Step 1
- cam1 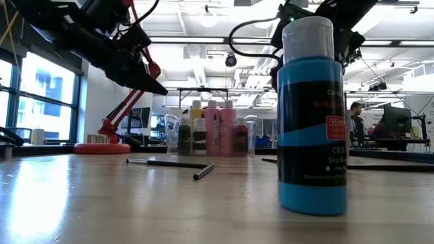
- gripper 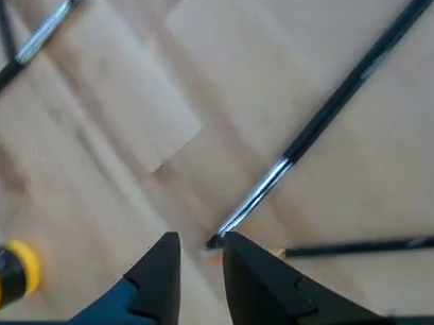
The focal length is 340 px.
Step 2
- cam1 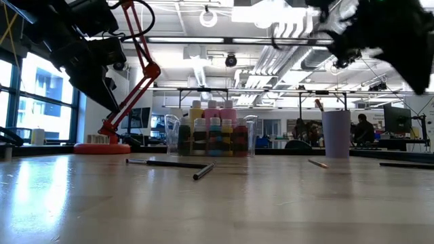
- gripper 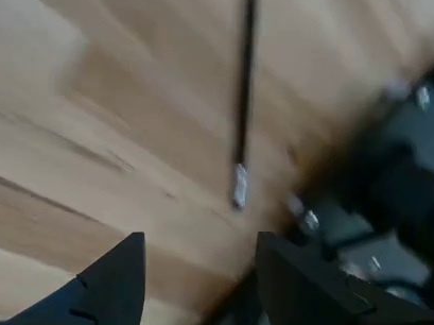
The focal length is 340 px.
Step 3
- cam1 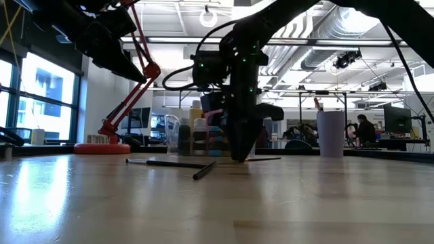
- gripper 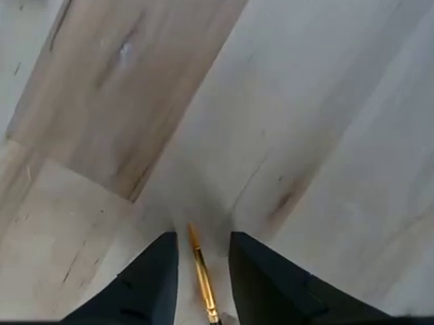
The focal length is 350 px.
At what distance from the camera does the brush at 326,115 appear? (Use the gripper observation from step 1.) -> It's about 0.130 metres away.
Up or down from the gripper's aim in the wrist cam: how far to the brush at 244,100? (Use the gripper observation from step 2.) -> Offset is 0.029 metres up.
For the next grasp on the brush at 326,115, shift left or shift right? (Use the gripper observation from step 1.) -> Confirmed: right.
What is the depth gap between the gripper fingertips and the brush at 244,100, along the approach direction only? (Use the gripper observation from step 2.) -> 0.128 metres from the fingertips.
